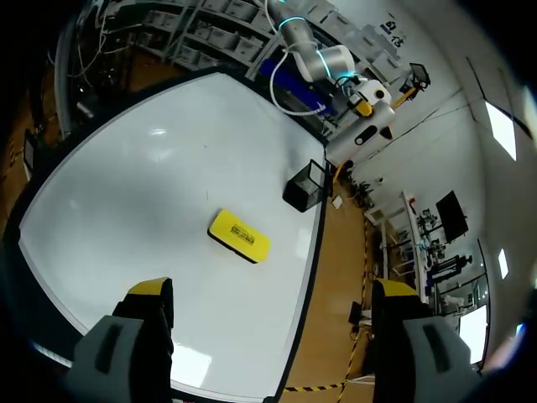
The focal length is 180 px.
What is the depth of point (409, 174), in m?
2.263
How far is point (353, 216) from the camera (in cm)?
223.6
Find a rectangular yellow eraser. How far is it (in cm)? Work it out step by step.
Pixel: (228, 230)
Edges: (214, 220), (267, 255)
Apparent size = √((267 − 214)² + (255 − 220)²) = 64 px
Actual size ≈ 11.1 cm
Depth = focal length × actual size ÷ apparent size = 180 × 11.1 ÷ 64 = 31.2 cm
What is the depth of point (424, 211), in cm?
210.5
